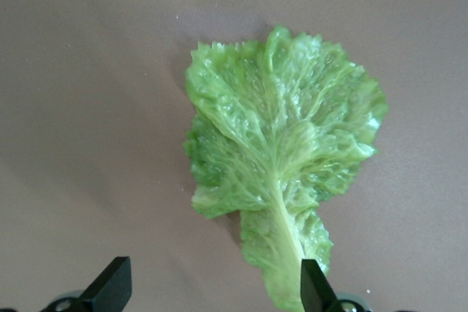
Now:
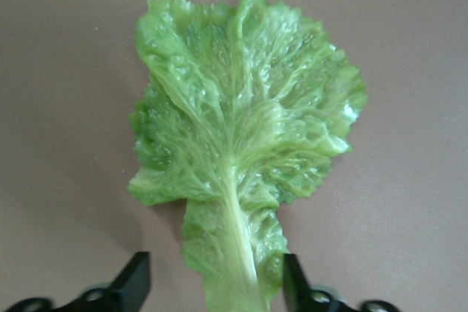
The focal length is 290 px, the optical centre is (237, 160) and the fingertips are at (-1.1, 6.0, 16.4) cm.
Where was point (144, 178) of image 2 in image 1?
[202, 194]
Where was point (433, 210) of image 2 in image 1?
[456, 192]
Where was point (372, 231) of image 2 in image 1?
[403, 216]
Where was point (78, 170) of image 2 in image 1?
[146, 193]
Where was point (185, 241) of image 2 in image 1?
[244, 243]
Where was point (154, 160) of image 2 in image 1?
[208, 179]
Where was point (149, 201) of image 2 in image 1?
[211, 215]
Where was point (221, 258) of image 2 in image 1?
[276, 255]
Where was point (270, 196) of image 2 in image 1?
[311, 199]
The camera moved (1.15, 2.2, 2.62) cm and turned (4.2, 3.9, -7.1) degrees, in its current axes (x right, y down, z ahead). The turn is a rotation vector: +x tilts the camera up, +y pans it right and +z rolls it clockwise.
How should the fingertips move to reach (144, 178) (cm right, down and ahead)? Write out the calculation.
Match in image 1: (202, 194)
Lens distortion: small
With the camera's turn undone = (202, 194) rotated by (-4.2, -3.9, 7.1) degrees = (176, 210)
Disparity in x = 176 - 144 = 32 px
Pixels from centre = 176 - 237 = -61 px
Depth = (focal length * move right - pixels from centre * move ahead) / disparity = (290 * 1.15 - (-61) * 2.62) / 32 = (333.5 - (-159.82)) / 32 = 493.32 / 32 = 15.4 cm
Right of the camera = (x - centre x) * depth / focal length = (144 - 237) * 15.4 / 290 = -4.9 cm
Down from the camera = (y - centre y) * depth / focal length = (178 - 160) * 15.4 / 290 = 1.0 cm
From the fingertips = (right, down, depth) - fingertips = (-4.9, 1.0, 15.4) - (-1.1, 6.0, 16.4) = (-3.8, -5.0, -1.0) cm
Between the fingers? no
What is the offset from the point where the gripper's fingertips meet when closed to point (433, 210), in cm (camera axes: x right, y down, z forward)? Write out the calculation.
Match in image 1: (456, 192)
Lens distortion: small
With the camera's turn undone = (456, 192) rotated by (-4.2, -3.9, 7.1) degrees = (423, 237)
Disparity in y = 237 - 210 = 27 px
Pixels from centre = 237 - 160 = 77 px
Depth = (focal length * move down - pixels from centre * move ahead) / disparity = (290 * 2.2 - 77 * 2.62) / 27 = (638 - 201.74) / 27 = 436.26 / 27 = 16.2 cm
Right of the camera = (x - centre x) * depth / focal length = (433 - 237) * 16.2 / 290 = 10.9 cm
Down from the camera = (y - centre y) * depth / focal length = (210 - 160) * 16.2 / 290 = 2.8 cm
From the fingertips = (right, down, depth) - fingertips = (10.9, 2.8, 16.2) - (-1.1, 6.0, 16.4) = (12.0, -3.2, -0.2) cm
Between the fingers? no
